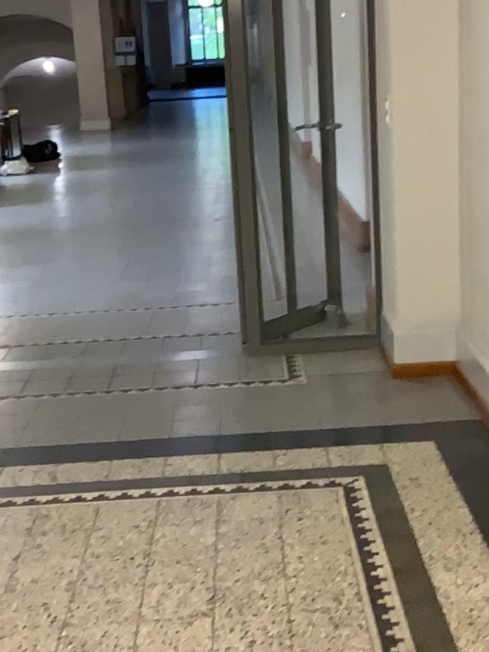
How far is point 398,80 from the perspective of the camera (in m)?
4.78

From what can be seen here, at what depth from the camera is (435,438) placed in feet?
13.9

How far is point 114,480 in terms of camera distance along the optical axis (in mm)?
4028

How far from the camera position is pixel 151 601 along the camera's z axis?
10.3ft

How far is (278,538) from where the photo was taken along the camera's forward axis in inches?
137

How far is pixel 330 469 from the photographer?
4.02 meters

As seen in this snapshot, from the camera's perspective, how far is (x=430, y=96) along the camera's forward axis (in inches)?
187

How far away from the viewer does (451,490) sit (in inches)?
147
